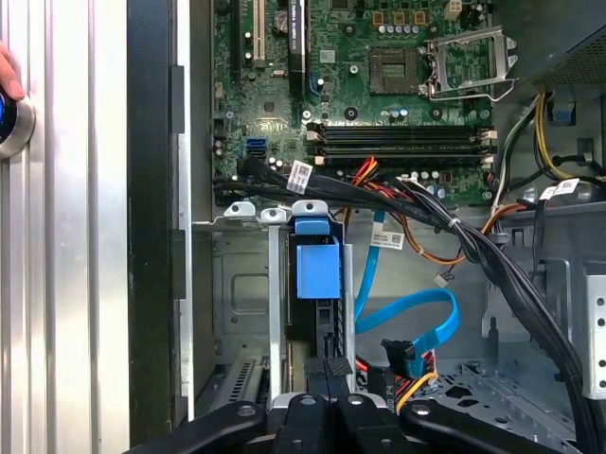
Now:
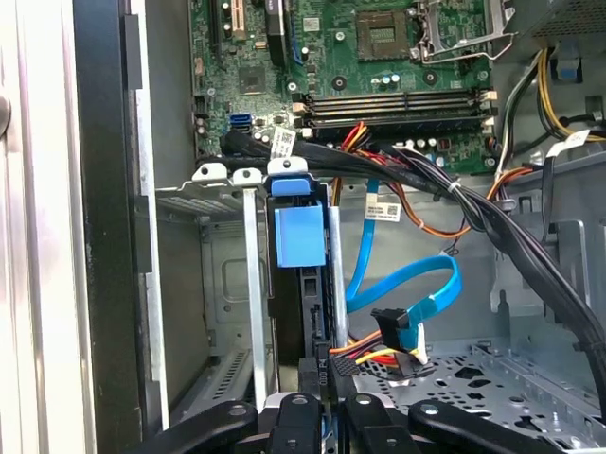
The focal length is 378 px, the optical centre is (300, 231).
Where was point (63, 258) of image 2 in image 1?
[79, 265]
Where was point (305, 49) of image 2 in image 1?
[321, 80]
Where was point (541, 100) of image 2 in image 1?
[537, 142]
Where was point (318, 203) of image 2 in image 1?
[335, 242]
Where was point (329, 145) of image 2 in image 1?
[340, 173]
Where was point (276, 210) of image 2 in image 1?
[298, 247]
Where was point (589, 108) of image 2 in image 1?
[580, 149]
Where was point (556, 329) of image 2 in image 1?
[540, 356]
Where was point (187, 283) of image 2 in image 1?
[201, 297]
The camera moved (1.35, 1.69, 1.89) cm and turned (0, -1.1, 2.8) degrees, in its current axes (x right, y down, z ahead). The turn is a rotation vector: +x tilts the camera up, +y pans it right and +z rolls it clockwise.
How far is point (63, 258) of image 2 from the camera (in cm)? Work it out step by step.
Same point in image 1: (79, 265)
Lens distortion: small
Corrected for the turn = (79, 265) rotated by (0, 1.1, -2.8) degrees = (91, 275)
Shift in x = 91 - 63 = 28 px
Pixels from centre = 91 - 300 = -209 px
Depth = (focal length * move right - pixels from centre * move ahead) / shift = (378 * 1.35 - (-209) * 1.89) / 28 = (510.3 - (-395.01)) / 28 = 905.31 / 28 = 32.3 cm
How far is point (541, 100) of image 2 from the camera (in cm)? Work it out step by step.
Same point in image 1: (537, 142)
Lens distortion: small
Corrected for the turn = (537, 142) rotated by (0, 1.1, -2.8) degrees = (543, 129)
Shift in y = 129 - 100 = 29 px
Pixels from centre = 129 - 231 = -102 px
Depth = (focal length * move down - pixels from centre * move ahead) / shift = (378 * 1.69 - (-102) * 1.89) / 29 = (638.82 - (-192.78)) / 29 = 831.6 / 29 = 28.7 cm
